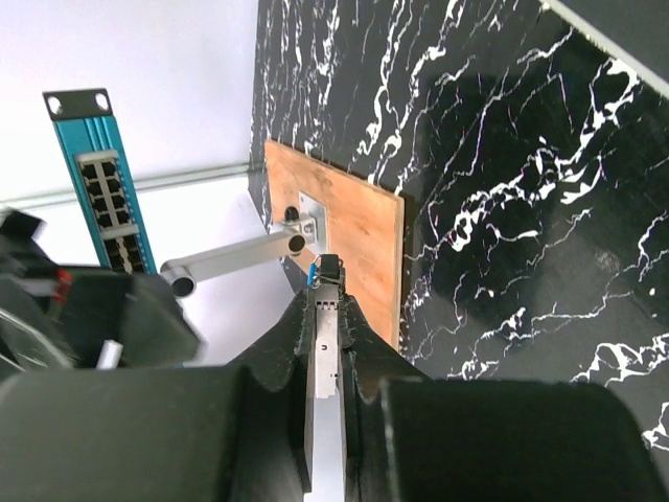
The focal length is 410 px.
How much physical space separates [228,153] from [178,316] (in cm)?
85.3

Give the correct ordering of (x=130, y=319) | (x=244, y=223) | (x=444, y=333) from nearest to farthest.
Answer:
1. (x=130, y=319)
2. (x=444, y=333)
3. (x=244, y=223)

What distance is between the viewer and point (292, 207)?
63.6 cm

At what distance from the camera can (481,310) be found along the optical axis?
38.4 cm

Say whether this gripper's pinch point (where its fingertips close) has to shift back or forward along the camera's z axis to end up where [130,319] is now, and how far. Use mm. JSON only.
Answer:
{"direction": "forward", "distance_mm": 104}

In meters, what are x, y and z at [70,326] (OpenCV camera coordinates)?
(-0.157, 0.043, 0.239)

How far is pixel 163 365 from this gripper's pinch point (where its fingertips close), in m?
0.133

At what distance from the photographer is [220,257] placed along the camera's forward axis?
546mm

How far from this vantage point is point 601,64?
0.242 m

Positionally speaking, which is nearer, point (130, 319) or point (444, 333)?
point (130, 319)

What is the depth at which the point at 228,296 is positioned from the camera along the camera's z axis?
0.900 m

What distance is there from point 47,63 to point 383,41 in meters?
0.621

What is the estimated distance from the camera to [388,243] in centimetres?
47.9

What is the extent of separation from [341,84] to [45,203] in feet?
2.458

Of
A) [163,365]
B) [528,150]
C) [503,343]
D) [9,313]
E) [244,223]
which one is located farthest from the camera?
[244,223]

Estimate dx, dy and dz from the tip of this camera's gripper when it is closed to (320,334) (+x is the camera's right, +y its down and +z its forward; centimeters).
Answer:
(-0.3, 0.7, -1.6)

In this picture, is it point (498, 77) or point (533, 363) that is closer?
point (498, 77)

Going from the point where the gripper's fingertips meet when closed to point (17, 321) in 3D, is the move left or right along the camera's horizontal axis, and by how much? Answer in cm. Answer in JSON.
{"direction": "left", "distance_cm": 13.9}

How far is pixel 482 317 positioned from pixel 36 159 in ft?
2.936

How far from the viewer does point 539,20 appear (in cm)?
26.8

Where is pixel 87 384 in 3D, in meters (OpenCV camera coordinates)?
(-0.020, 0.011, 0.033)

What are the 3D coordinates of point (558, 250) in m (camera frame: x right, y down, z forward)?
(0.163, -0.003, 0.297)

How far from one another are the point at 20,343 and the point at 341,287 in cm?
15.3

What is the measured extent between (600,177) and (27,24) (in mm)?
827

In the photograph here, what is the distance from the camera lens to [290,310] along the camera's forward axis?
0.122 m

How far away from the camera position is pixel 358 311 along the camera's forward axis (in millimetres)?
123
